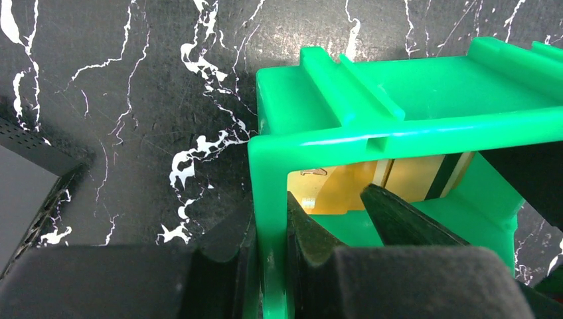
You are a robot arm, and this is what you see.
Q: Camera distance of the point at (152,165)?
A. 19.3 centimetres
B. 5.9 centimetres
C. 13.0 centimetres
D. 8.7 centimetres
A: A
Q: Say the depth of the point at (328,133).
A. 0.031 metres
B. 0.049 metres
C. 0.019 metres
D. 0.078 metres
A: D
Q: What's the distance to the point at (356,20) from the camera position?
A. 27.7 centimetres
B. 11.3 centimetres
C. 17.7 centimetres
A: C
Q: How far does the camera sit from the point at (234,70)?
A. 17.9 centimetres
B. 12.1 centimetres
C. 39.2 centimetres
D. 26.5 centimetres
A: A
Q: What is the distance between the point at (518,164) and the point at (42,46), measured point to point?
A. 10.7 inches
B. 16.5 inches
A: A
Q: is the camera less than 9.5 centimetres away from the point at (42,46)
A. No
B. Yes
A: A
